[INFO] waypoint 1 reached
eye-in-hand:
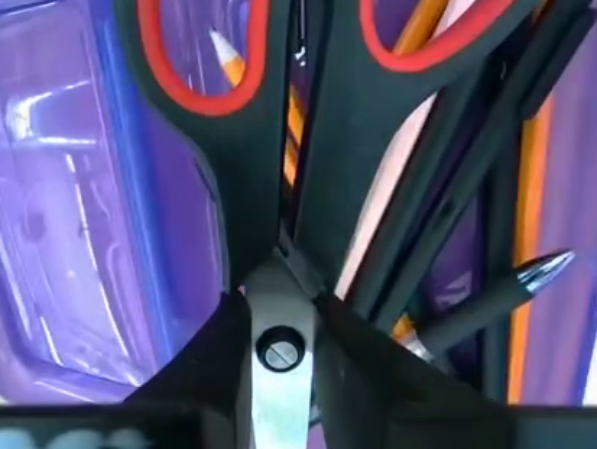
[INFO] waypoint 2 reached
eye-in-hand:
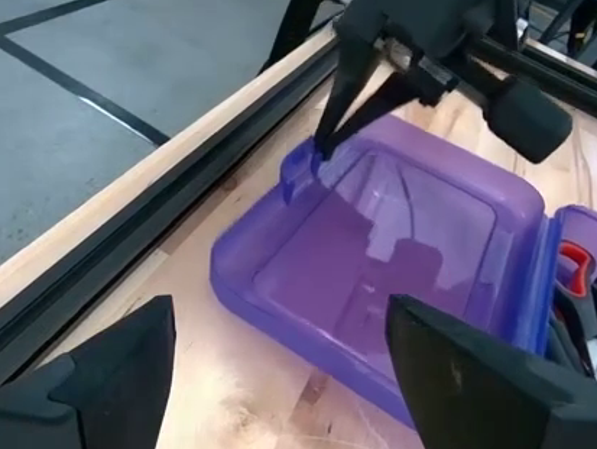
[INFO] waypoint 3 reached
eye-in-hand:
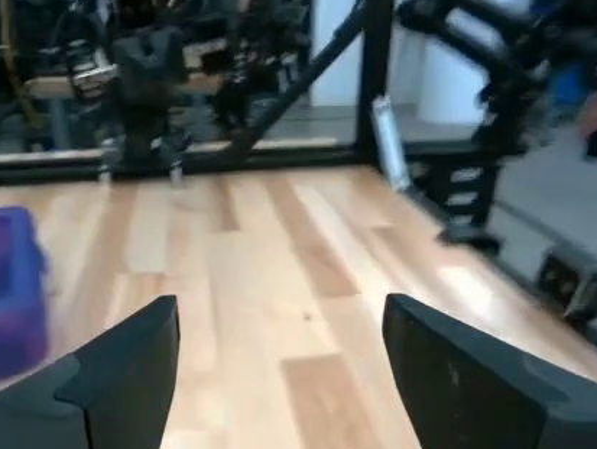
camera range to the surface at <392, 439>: 28.1 cm
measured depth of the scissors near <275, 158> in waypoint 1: 9.5 cm
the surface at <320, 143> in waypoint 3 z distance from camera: 82.0 cm
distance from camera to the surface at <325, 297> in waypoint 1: 10.3 cm
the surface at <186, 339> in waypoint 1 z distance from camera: 22.0 cm
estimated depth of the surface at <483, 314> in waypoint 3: 40.7 cm
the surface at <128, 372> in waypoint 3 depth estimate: 6.8 cm
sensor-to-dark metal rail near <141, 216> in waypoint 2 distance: 22.1 cm
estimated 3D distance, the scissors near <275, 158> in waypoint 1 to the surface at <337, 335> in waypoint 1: 3.6 cm
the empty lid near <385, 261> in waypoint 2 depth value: 27.7 cm
